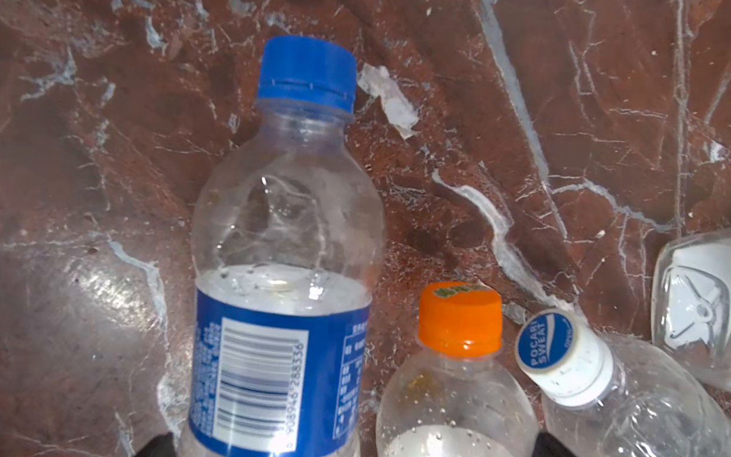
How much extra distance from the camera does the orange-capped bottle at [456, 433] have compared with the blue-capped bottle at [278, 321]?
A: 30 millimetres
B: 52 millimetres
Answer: A
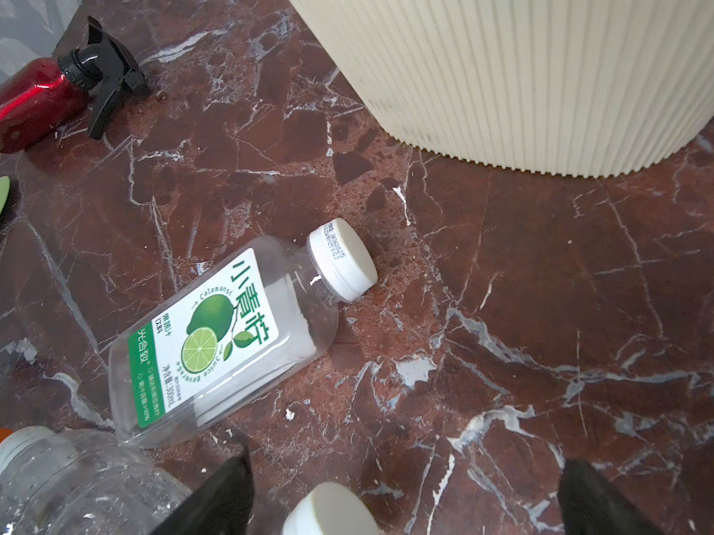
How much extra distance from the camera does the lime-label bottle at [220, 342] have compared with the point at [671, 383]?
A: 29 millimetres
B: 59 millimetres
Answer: B
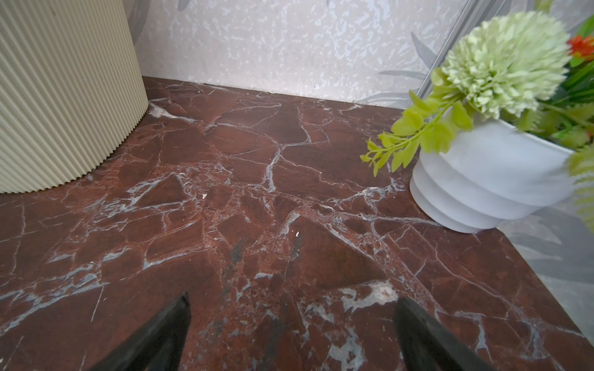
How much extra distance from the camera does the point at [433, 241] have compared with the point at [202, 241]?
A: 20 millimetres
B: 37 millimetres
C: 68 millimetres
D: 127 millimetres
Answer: B
